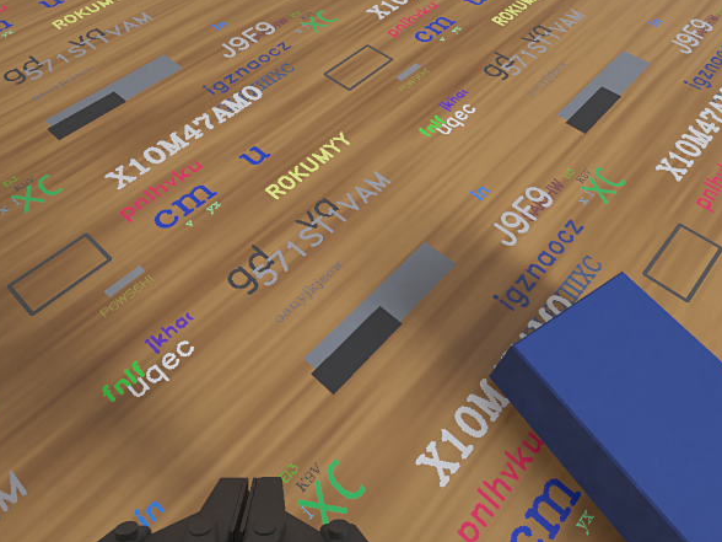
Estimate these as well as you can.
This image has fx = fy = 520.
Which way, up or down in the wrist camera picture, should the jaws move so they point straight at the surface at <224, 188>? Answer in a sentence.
For pointing at the surface at <224, 188>, the required shift in the wrist image is up.
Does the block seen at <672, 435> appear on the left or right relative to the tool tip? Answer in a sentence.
Relative to my fingers, the block seen at <672, 435> is on my right.
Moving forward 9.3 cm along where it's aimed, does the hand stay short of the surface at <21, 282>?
No.
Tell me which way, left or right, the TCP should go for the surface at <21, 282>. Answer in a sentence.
With the gripper as reference, the surface at <21, 282> sits to the left.
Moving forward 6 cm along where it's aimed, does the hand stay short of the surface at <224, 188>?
Yes.
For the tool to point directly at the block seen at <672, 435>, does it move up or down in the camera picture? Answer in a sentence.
Pointing the TCP at the block seen at <672, 435> means moving it in the image up.
